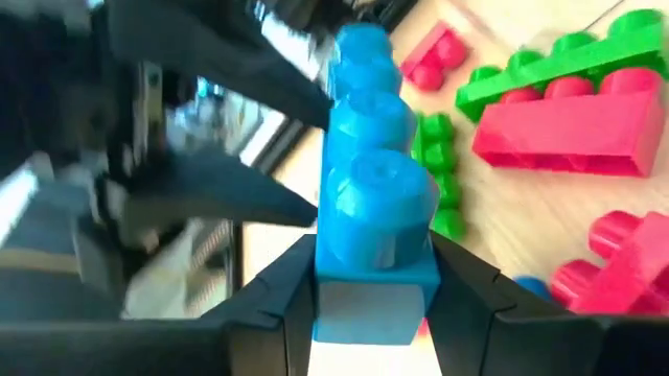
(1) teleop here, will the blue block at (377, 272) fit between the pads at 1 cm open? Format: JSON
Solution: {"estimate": false}
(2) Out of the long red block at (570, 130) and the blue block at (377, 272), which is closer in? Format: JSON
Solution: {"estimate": "blue block"}
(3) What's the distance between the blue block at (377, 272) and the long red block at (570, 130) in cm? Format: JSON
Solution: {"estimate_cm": 18.3}
